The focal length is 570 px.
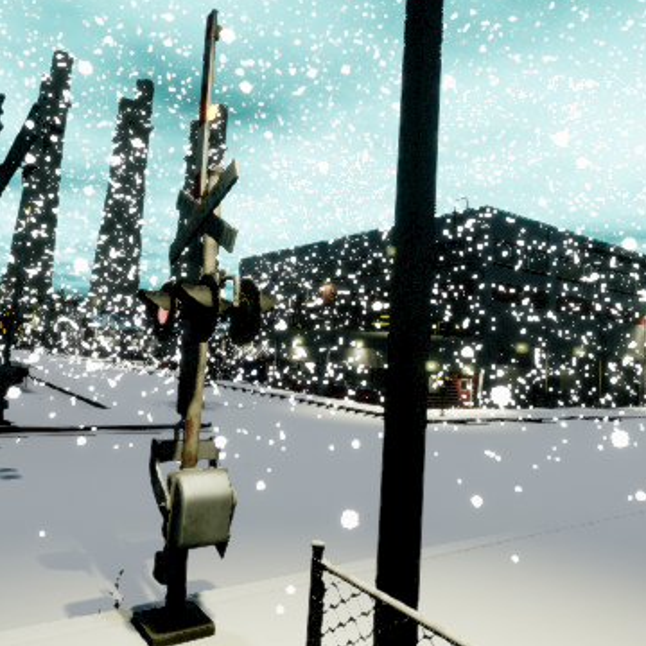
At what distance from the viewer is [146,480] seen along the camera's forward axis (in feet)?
48.5

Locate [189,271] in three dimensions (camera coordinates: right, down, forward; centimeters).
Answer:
(-157, -63, 684)

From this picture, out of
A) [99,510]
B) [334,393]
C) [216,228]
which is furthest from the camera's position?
[334,393]

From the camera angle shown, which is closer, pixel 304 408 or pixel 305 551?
pixel 305 551

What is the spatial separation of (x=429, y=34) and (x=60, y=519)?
433 inches

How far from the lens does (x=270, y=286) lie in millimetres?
68471

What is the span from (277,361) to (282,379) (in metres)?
1.83

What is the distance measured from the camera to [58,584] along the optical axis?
27.3 feet

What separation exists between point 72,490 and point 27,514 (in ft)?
6.24

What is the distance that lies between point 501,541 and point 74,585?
688 centimetres

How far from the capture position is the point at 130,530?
425 inches

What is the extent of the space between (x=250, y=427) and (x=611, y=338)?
3978 centimetres

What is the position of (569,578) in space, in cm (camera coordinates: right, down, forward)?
(370, 377, 880)

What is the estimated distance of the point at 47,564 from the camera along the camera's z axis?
9002mm

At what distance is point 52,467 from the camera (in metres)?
15.6

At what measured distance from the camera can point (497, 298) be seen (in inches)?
1693

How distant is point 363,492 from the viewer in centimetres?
1475

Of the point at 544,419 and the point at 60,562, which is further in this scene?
the point at 544,419

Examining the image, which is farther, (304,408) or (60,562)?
(304,408)

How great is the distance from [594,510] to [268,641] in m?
10.7

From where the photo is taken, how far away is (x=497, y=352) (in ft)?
141

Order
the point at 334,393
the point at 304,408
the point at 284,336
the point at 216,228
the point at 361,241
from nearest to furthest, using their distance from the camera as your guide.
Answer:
the point at 216,228, the point at 304,408, the point at 334,393, the point at 284,336, the point at 361,241

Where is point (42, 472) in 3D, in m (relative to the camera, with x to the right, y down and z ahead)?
(-6.95, 3.65, 14.89)
